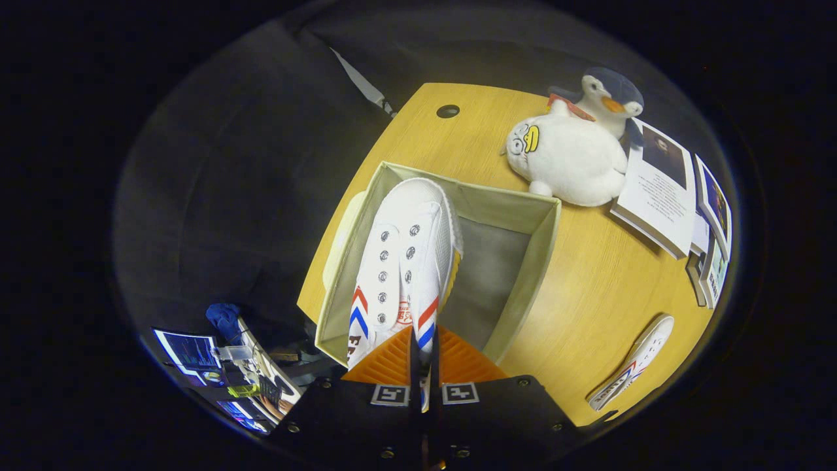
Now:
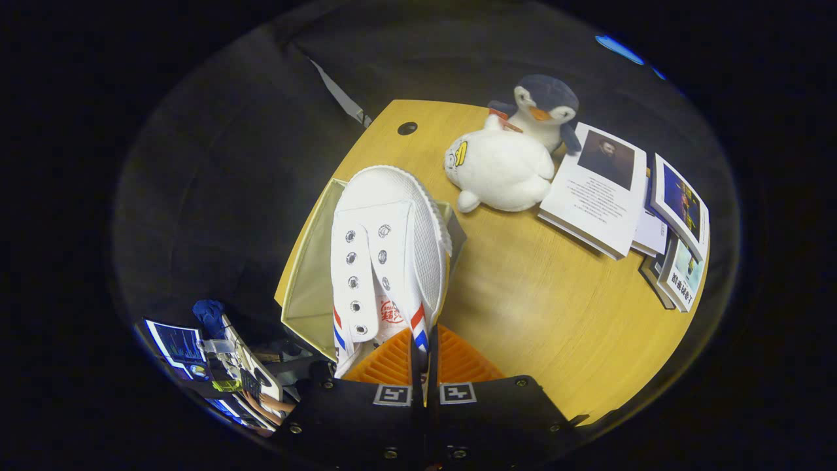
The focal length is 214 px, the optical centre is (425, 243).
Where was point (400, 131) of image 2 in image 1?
[439, 114]
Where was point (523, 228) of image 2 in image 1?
[592, 225]
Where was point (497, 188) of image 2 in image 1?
[579, 180]
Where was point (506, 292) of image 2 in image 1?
[578, 296]
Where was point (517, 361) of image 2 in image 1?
[580, 367]
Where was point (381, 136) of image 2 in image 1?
[417, 119]
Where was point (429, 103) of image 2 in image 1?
[468, 86]
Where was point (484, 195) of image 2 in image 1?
[562, 187]
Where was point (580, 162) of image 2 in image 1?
[644, 158]
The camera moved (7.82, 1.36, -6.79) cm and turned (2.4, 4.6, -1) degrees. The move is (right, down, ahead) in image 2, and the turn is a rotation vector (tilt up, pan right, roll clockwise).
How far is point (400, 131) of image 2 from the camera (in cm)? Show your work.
Same point in image 1: (439, 114)
Lens distortion: too large to triangulate
Depth ≈ 52.3 cm
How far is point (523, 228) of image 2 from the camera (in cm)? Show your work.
Same point in image 1: (592, 225)
Lens distortion: too large to triangulate
Depth ≈ 37.1 cm
